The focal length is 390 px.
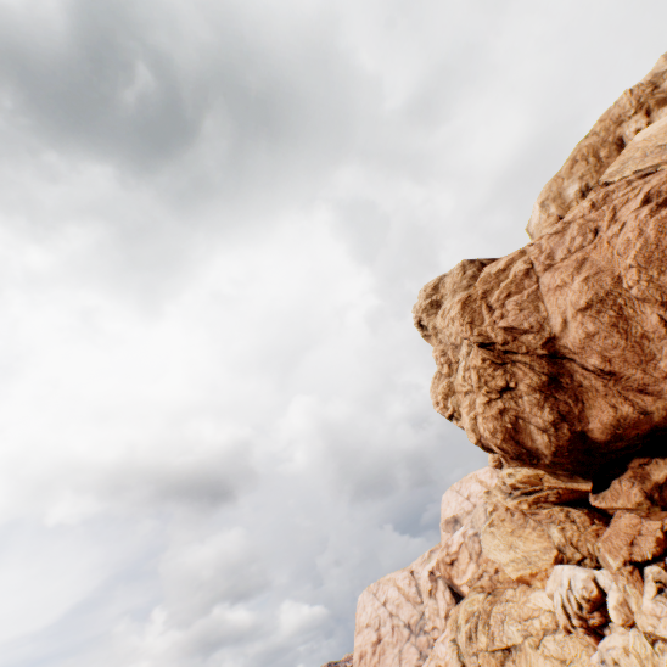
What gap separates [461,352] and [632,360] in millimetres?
10974

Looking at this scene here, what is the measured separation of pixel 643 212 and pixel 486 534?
72908 mm

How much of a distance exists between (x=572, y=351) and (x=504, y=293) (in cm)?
488

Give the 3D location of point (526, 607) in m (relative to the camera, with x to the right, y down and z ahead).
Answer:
(32.24, 45.02, 63.18)

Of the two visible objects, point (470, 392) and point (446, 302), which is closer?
point (470, 392)

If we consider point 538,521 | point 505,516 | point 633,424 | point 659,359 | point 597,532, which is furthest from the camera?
point 505,516

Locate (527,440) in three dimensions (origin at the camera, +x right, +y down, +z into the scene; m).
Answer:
(11.24, 6.06, 21.93)

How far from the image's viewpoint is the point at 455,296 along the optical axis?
1390 inches

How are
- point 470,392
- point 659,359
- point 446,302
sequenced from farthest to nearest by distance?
point 446,302 > point 470,392 > point 659,359

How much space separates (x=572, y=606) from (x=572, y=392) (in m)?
51.5

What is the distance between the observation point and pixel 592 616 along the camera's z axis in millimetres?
51159

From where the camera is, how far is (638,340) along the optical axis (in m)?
17.0

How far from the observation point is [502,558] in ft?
228

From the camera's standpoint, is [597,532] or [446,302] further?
[597,532]

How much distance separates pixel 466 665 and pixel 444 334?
6932 centimetres

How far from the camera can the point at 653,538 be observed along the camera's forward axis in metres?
44.3

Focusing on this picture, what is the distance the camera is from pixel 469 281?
35381mm

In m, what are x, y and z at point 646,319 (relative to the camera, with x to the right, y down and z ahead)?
(13.77, -0.60, 16.69)

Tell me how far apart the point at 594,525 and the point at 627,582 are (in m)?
11.9

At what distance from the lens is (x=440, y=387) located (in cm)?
2926

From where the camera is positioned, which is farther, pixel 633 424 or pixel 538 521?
pixel 538 521

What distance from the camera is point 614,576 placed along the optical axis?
46.4 m

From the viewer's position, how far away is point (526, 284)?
71.6 feet
